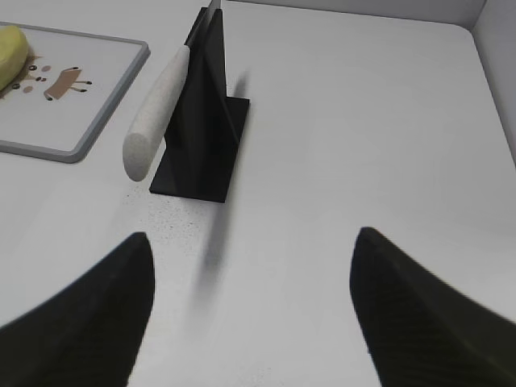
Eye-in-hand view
How far is the fingertip position from the knife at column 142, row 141?
(A) 33.1 cm
(B) 71.0 cm
(C) 15.4 cm
Answer:
C
